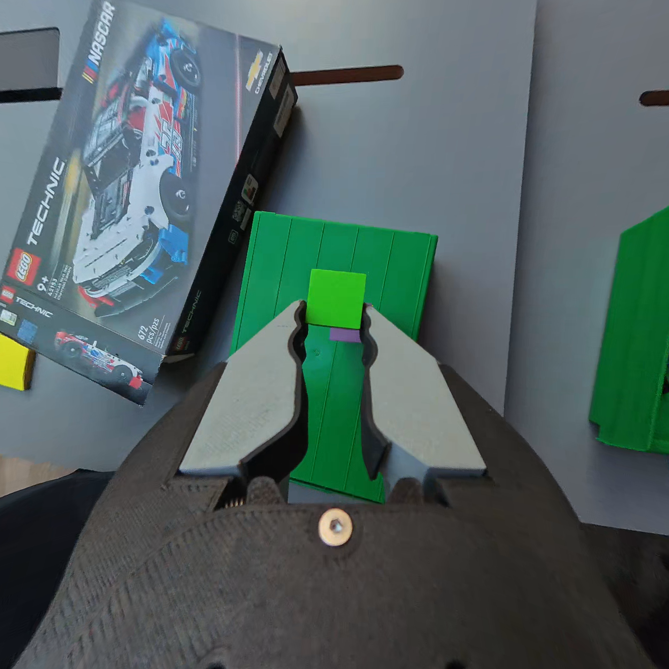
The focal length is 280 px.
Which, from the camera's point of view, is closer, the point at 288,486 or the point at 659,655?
the point at 288,486

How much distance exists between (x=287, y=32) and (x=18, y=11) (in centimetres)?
46.4

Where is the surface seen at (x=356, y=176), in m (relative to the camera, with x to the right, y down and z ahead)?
(0.029, -0.212, 0.378)

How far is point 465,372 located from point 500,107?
0.334m

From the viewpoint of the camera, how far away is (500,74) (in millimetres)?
349

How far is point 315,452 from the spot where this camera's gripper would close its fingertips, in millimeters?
186

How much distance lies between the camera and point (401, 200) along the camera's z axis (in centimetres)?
36.9

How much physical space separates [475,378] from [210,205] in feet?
1.269

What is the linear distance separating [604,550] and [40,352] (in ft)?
5.555

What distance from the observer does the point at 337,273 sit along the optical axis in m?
0.127

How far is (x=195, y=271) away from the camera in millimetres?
336

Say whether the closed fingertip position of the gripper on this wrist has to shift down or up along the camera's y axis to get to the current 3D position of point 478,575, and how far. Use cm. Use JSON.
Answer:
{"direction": "down", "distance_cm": 5.2}

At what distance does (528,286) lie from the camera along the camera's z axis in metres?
0.400

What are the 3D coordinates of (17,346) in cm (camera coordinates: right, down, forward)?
(-50.7, 1.9, 44.8)

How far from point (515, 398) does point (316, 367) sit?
31.1cm

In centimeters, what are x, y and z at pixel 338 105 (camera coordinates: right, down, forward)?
(0.5, -31.0, 38.0)

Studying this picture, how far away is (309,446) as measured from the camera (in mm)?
282

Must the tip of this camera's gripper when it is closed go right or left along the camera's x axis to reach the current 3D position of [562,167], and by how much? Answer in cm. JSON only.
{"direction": "right", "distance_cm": 31.8}

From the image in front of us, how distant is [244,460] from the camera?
0.211 feet

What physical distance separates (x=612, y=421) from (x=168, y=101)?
67.4 centimetres

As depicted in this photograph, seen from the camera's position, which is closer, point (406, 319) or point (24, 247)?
point (406, 319)

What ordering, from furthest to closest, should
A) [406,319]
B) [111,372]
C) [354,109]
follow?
[354,109] → [111,372] → [406,319]

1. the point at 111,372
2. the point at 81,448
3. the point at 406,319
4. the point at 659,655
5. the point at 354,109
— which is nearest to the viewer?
the point at 406,319

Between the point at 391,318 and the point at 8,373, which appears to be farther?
the point at 8,373

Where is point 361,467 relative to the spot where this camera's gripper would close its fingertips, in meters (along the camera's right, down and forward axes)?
(0.027, 0.144, 0.123)

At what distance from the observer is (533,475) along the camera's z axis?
62 millimetres

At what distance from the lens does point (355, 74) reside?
1.235 feet
